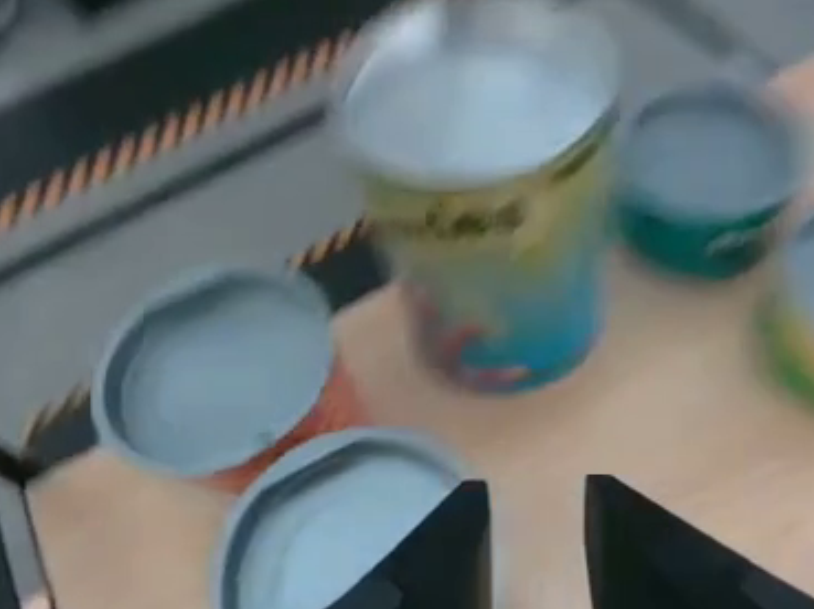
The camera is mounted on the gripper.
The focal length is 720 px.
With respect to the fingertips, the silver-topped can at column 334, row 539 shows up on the left side of the frame.
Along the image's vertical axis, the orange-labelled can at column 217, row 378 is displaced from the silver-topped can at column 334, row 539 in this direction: up.
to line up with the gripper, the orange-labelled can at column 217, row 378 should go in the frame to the right.
